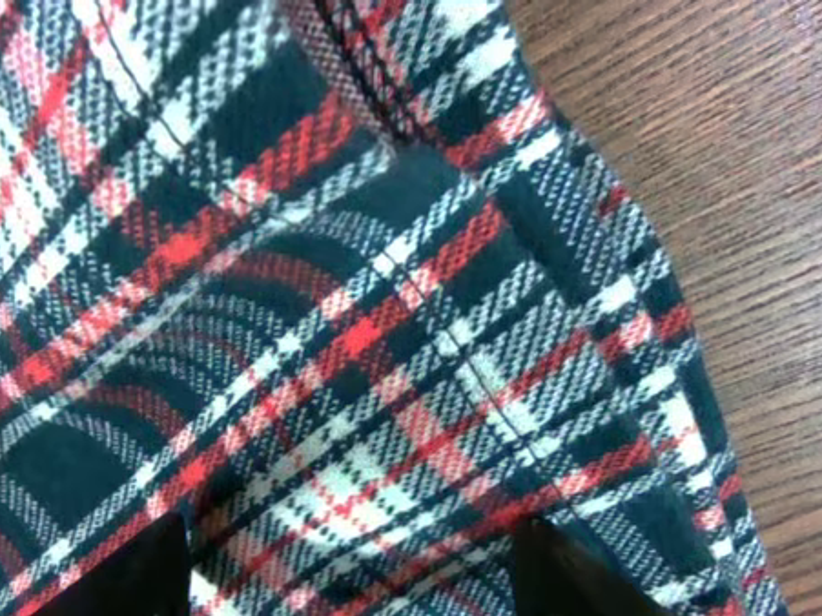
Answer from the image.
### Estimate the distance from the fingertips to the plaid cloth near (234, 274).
I'd put it at 4.7 cm.

